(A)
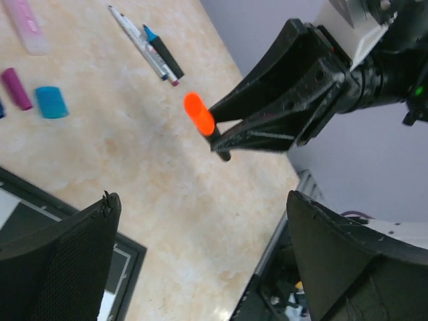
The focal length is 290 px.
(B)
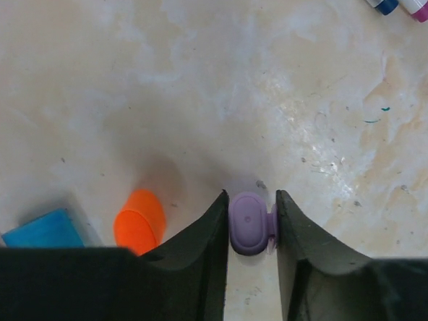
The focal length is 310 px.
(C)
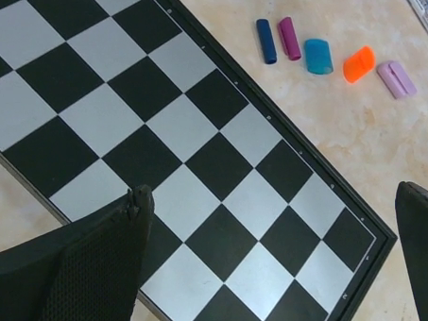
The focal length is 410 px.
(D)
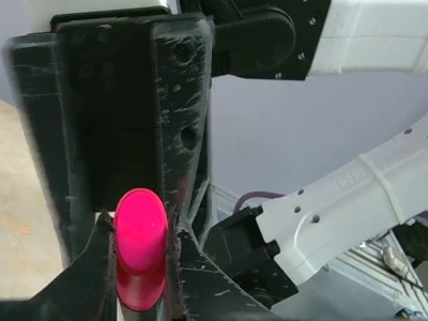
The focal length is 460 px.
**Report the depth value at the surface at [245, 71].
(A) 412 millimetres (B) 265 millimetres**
B

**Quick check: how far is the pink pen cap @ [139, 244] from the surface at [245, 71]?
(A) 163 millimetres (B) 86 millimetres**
A

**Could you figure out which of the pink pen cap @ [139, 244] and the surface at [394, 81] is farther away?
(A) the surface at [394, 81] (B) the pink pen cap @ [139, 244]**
A

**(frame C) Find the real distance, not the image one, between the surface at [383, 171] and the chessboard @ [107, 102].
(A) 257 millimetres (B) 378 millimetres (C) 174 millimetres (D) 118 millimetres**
A

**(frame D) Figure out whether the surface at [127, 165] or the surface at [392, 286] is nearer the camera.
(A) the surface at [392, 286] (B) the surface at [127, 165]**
B

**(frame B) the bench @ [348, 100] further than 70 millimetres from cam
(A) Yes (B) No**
A

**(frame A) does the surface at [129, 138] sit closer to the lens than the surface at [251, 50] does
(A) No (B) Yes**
B

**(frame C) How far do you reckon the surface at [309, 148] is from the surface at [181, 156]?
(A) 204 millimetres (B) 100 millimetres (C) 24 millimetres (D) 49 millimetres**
B

